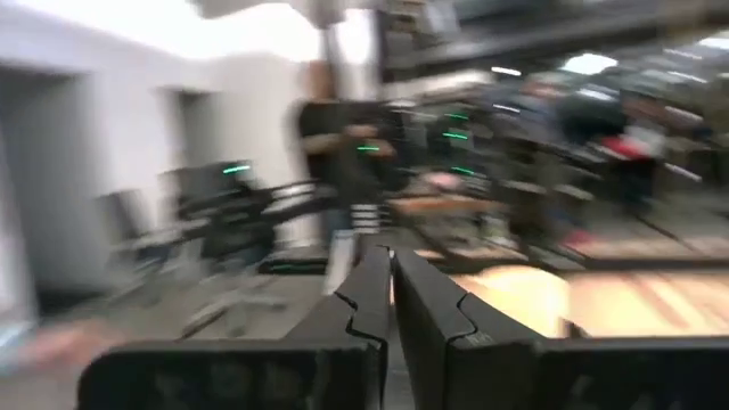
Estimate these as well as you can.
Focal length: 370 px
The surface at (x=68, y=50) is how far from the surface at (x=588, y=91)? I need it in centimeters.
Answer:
510.3 centimeters
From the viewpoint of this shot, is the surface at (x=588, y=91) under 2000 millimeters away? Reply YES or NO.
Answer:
NO
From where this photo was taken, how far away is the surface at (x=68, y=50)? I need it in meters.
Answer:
3.063 meters
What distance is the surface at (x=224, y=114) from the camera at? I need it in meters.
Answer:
4.021 meters
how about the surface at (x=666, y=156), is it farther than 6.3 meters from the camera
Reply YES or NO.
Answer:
NO
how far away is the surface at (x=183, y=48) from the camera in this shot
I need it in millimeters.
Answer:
3846 millimeters
